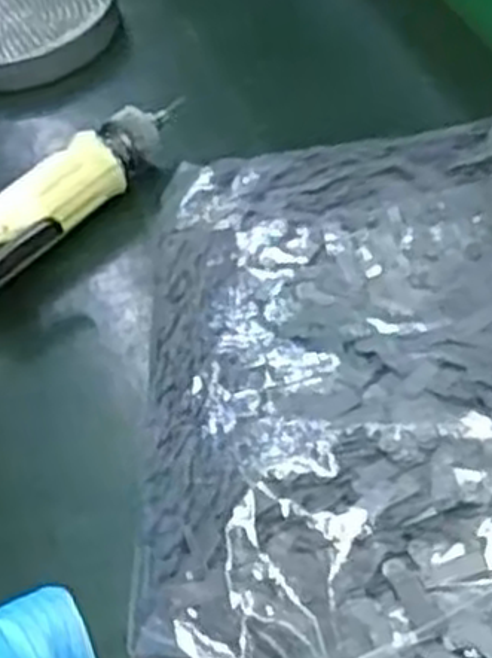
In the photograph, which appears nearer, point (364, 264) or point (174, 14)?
point (364, 264)

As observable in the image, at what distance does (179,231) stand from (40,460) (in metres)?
0.131

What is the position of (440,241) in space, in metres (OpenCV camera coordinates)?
(0.083, -0.037, 0.452)

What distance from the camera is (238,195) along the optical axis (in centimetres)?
49.9

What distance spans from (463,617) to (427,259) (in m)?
0.159

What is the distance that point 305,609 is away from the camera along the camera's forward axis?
35.5cm

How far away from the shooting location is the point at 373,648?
0.348 m

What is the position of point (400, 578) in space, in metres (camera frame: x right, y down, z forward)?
(0.055, 0.089, 0.366)

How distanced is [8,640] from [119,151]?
0.313 metres

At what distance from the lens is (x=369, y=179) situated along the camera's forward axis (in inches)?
19.35

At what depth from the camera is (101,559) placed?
15.39 inches

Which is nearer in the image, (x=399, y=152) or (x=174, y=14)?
(x=399, y=152)

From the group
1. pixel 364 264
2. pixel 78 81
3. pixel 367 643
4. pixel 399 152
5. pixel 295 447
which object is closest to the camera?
pixel 367 643

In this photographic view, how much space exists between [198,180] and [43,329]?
0.102 metres

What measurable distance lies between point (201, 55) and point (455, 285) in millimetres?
268

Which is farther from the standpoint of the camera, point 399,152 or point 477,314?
point 399,152

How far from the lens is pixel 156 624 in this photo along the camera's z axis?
36.1 centimetres

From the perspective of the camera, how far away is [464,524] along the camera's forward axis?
14.56 inches

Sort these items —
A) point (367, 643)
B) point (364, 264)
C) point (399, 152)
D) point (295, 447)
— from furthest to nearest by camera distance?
point (399, 152) → point (364, 264) → point (295, 447) → point (367, 643)

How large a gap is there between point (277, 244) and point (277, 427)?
10.0cm

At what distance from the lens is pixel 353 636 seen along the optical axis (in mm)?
353

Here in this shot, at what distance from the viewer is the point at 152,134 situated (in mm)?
551

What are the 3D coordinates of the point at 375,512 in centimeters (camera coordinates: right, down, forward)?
(4.7, 6.7, 37.7)
